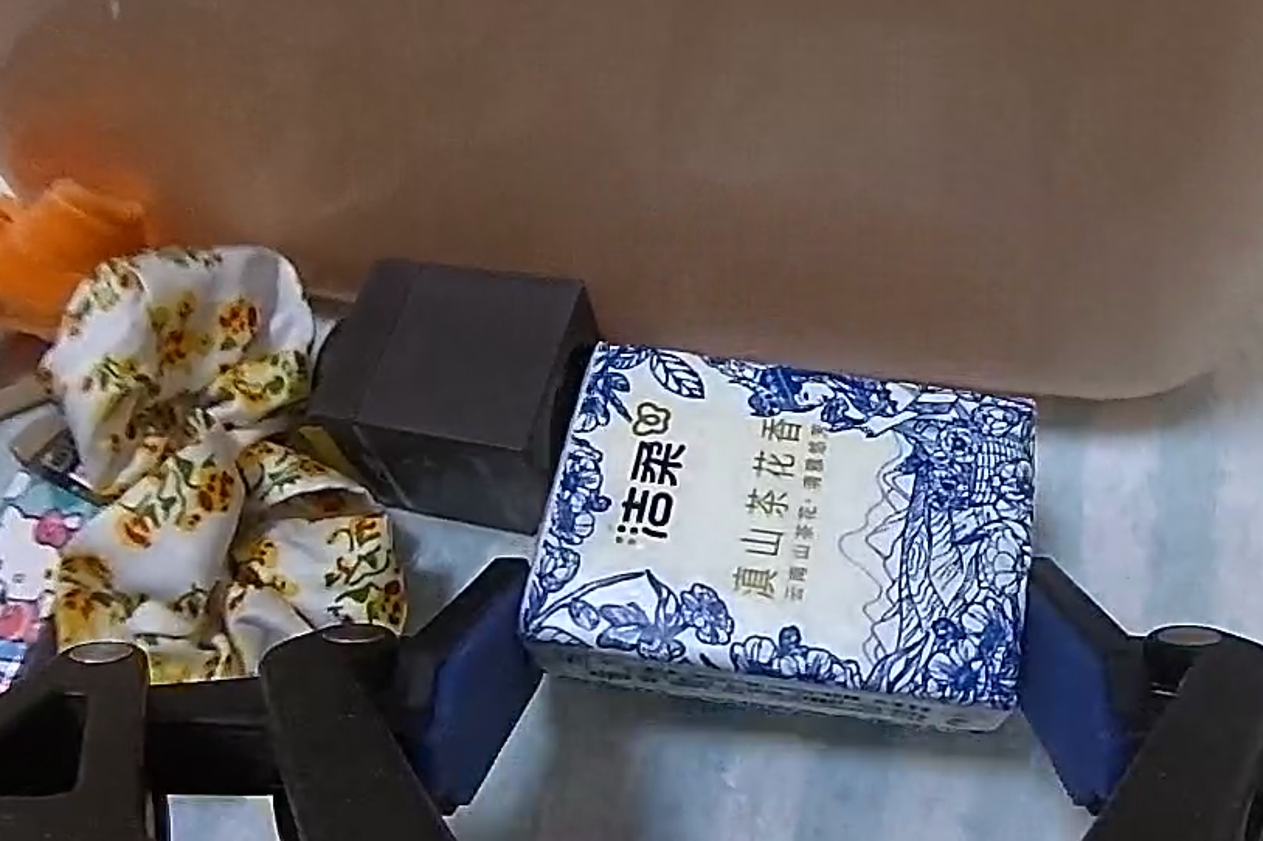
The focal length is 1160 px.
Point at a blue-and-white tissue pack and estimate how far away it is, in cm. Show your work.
Location: (792, 548)
Edges: (546, 506), (1024, 572)
Size in the image = √((1024 − 546)² + (572 − 506)²) = 483 px
Real size ≈ 5.6 cm
Depth = focal length × real size / size in the image = 1160 × 5.6 / 483 = 13.4 cm
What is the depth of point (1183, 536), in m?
0.19
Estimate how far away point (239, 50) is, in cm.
16.0
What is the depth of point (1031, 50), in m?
0.14
